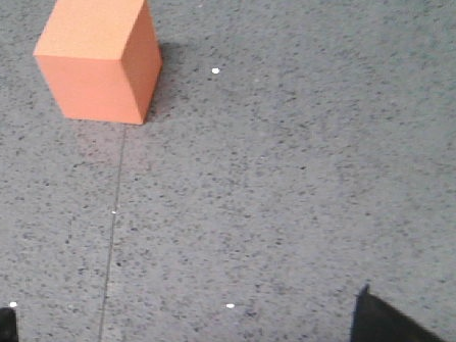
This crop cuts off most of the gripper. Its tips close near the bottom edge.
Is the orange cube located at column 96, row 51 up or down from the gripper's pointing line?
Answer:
up
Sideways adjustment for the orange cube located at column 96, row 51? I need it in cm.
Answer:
left by 5.4
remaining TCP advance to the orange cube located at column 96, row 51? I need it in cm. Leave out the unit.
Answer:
22.5
